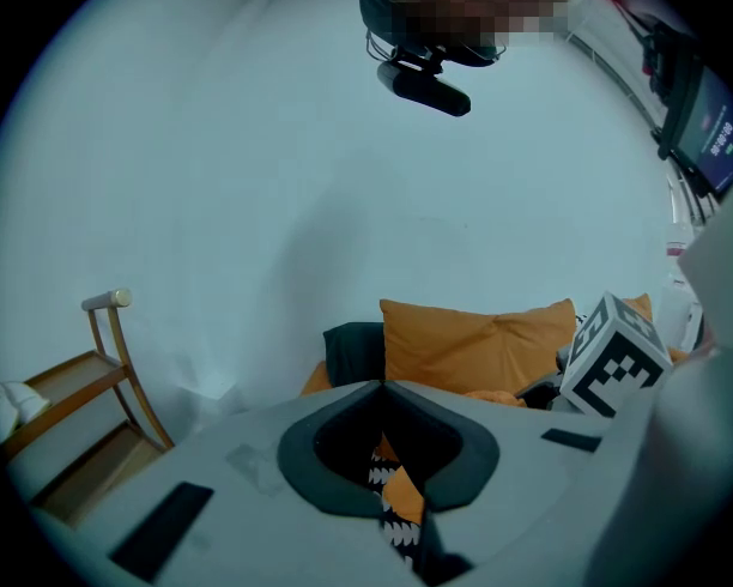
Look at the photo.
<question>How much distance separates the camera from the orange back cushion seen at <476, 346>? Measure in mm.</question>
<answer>Its depth is about 287 millimeters.</answer>
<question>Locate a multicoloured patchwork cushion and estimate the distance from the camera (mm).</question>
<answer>I'd need a view that shows the multicoloured patchwork cushion, and this one doesn't.</answer>
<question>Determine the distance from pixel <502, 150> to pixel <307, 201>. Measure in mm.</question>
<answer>597 millimeters or so.</answer>
